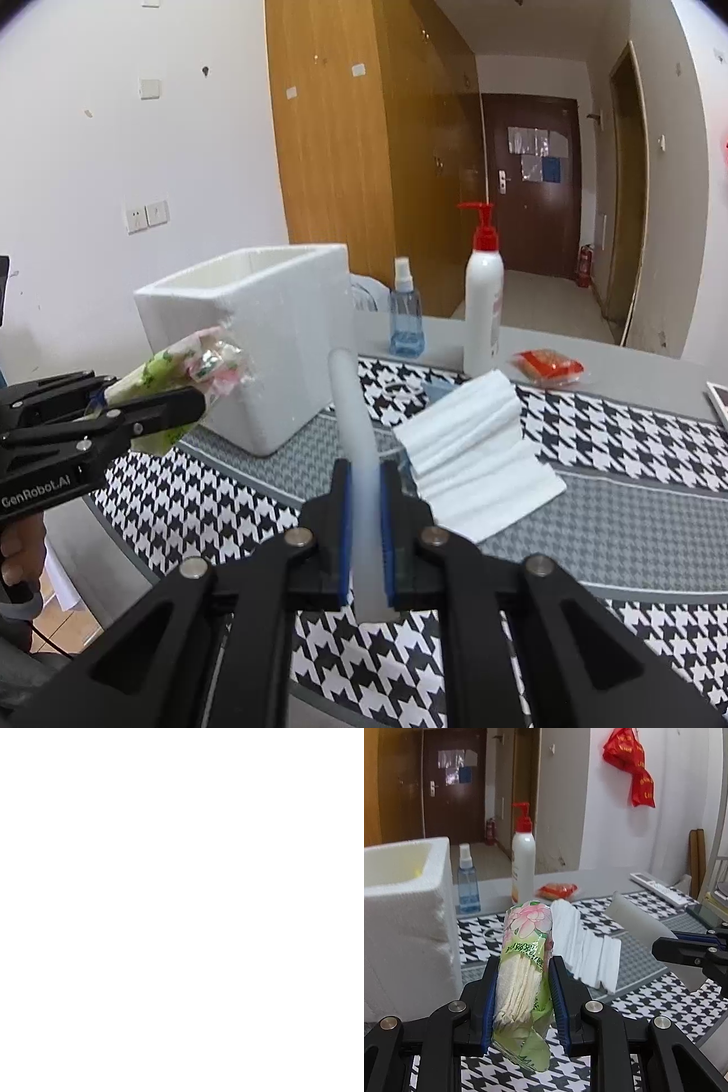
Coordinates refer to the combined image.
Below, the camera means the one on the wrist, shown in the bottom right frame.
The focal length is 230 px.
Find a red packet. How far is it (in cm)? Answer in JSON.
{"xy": [556, 890], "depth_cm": 47.7}
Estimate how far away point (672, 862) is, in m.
1.871
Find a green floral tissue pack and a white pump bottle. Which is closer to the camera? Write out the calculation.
Green floral tissue pack: pixel (528, 927), depth ≈ 10.9 cm
White pump bottle: pixel (523, 864), depth ≈ 39.4 cm
Depths: 10.9 < 39.4
Closer to the camera: green floral tissue pack
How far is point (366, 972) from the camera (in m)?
0.164
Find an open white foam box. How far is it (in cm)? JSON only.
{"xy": [374, 935], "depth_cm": 15.1}
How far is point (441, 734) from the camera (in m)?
2.740
